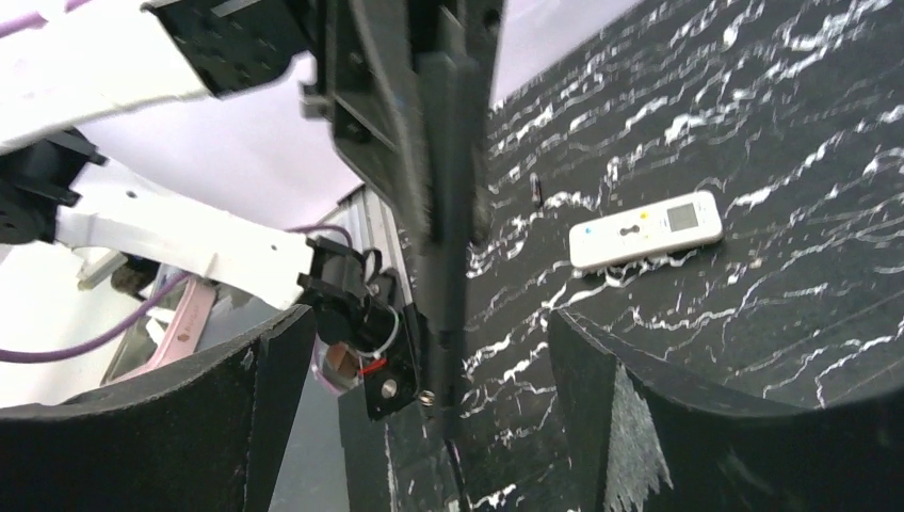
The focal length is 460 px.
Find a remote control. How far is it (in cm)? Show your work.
Position in the image: (676, 224)
Opposite edges: (571, 249), (718, 214)
Apparent size = sqrt((718 - 571)**2 + (249 - 214)**2) = 151 px
True size ~ 12.9 cm
Depth = focal length * true size / apparent size = 460 * 12.9 / 151 = 39.3 cm
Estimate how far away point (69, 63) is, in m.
0.265
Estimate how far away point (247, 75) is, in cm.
25.6
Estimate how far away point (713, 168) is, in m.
0.443
